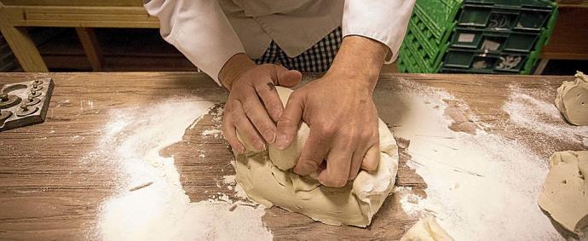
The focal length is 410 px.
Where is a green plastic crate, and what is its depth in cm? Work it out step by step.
Location: (493, 40)
Opposite edges: (452, 38), (536, 42)
Size in the image = √((536 - 452)² + (42 - 38)²) = 84 px
Real size ≈ 26.9 cm
Depth = focal length · real size / size in the image = 410 · 26.9 / 84 = 131.3 cm
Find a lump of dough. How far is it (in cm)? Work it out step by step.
Location: (310, 192)
Opposite edges: (237, 174), (390, 189)
Size in the image = √((390 - 237)² + (189 - 174)²) = 154 px
Real size ≈ 26.8 cm
Depth = focal length · real size / size in the image = 410 · 26.8 / 154 = 71.4 cm
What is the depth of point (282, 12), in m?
0.920
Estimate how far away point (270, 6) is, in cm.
90.2
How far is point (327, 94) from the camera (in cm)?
67.4
